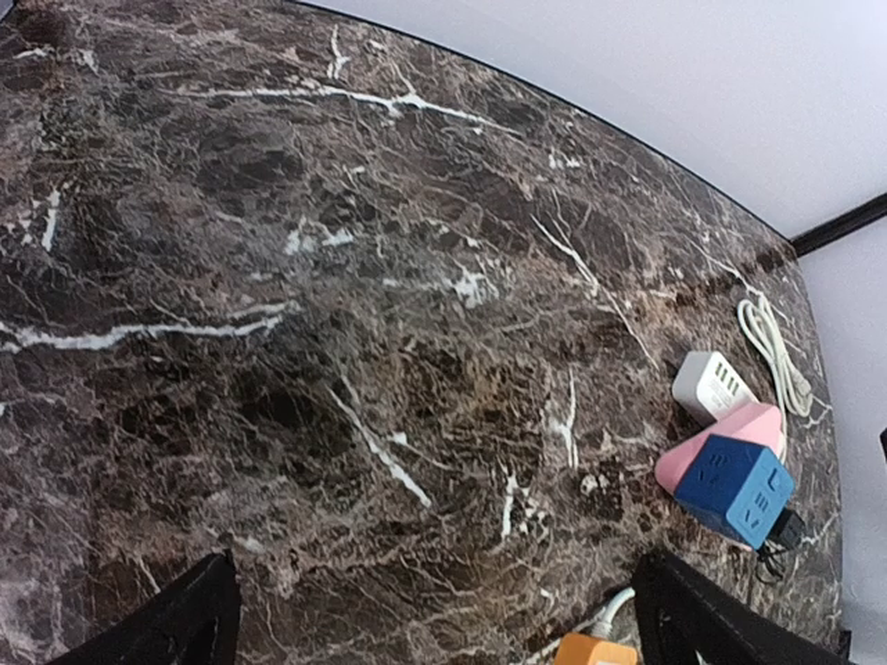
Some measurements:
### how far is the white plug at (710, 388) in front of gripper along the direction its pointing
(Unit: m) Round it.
approx. 0.24 metres

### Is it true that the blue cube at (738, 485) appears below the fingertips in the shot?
no

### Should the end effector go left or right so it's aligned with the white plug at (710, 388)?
right

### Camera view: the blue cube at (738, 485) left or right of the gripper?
right

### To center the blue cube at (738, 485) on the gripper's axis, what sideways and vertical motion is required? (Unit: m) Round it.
right 0.20 metres, then down 0.11 metres

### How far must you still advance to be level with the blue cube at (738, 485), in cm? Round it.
approx. 13 centimetres

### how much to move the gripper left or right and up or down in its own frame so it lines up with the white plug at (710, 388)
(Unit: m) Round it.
right 0.23 metres, then down 0.10 metres

